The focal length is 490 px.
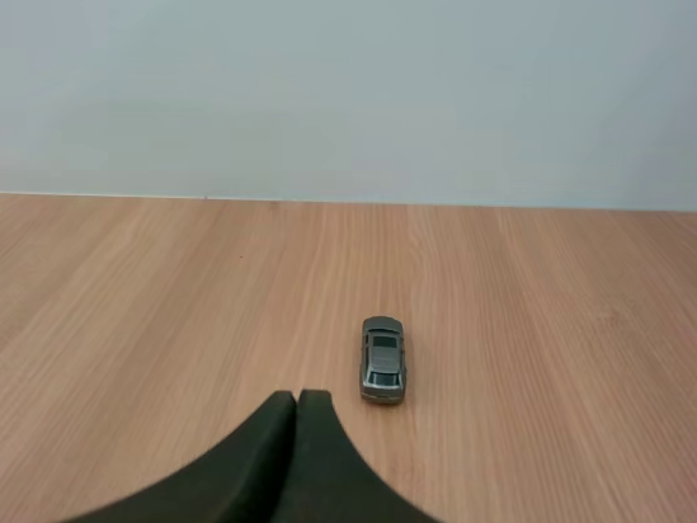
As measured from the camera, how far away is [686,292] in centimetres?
35.8

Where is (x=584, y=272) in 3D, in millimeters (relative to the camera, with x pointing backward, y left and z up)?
(-380, -184, -9)

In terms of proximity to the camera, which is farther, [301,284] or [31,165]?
[31,165]

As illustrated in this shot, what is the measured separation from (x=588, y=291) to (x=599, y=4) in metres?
0.222

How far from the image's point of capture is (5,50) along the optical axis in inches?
16.83

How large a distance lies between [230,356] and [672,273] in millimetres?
339

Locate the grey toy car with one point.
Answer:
(384, 358)

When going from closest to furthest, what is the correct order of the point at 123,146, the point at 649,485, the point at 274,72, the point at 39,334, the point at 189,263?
the point at 649,485
the point at 39,334
the point at 189,263
the point at 274,72
the point at 123,146

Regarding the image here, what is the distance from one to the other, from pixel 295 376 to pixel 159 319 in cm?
11.3

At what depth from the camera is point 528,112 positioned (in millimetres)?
426

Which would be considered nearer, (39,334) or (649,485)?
(649,485)

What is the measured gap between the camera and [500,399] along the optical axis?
0.277 m

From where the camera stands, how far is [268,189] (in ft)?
1.589

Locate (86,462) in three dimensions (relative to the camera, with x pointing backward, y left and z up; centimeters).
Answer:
(-24.6, 13.3, -10.2)

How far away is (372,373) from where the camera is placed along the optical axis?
0.270m

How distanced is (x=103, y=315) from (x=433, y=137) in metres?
0.306

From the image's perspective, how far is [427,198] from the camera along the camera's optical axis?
1.572 ft

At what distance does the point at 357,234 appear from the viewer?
0.429 m
